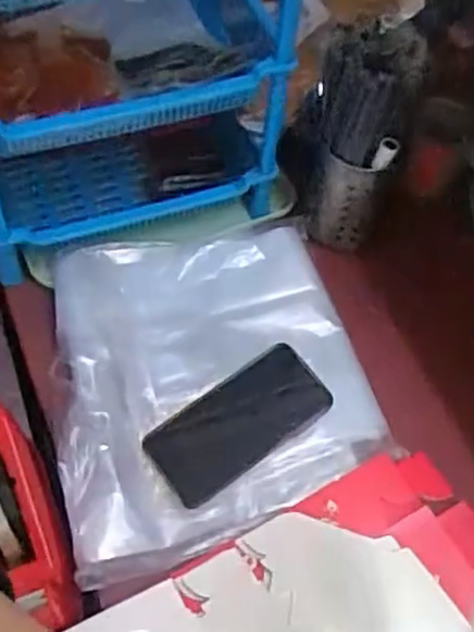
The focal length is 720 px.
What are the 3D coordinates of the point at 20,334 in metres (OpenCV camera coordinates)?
(-0.223, 0.020, 0.749)

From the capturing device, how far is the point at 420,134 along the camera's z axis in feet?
2.25

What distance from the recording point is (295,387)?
2.189 feet

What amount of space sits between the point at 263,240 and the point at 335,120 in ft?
0.50

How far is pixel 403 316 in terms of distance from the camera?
31.71 inches

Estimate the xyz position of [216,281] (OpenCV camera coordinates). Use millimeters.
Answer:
(-20, -35, 753)

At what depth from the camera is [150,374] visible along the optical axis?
68.3 cm

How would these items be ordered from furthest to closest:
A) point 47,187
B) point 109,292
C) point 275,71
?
point 47,187 > point 109,292 > point 275,71

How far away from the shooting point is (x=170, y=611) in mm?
569

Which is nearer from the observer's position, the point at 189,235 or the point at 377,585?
the point at 377,585

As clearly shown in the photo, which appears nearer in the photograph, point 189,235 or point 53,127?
point 53,127

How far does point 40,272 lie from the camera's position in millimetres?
755

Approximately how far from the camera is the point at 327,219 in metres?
0.78

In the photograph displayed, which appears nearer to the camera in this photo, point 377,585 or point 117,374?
point 377,585

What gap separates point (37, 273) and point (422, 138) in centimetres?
40.5

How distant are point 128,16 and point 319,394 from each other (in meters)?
0.43

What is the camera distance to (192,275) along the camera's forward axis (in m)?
0.75

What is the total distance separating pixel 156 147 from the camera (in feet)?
2.65

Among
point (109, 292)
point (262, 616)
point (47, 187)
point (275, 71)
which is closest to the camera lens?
point (262, 616)

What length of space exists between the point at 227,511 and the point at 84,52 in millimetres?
445

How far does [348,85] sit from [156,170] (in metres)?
0.25

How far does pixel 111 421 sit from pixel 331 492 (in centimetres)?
20.8

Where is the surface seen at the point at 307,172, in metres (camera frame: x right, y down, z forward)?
(0.073, -0.147, 0.757)
